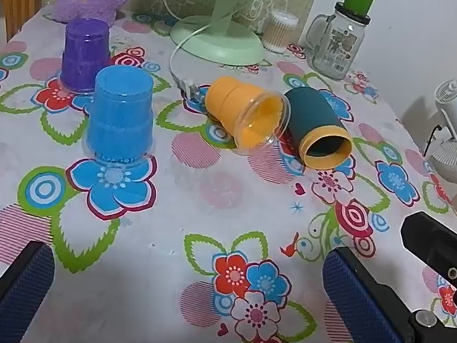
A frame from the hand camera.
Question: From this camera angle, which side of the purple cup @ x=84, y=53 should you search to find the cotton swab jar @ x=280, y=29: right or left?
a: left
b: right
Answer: b

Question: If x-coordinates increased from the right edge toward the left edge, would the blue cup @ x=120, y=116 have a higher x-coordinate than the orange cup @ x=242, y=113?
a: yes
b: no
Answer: a

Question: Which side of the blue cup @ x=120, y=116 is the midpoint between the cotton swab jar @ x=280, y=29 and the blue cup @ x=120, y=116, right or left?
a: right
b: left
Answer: a

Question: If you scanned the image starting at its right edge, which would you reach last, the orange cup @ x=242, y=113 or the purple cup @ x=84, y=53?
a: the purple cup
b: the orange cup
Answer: a

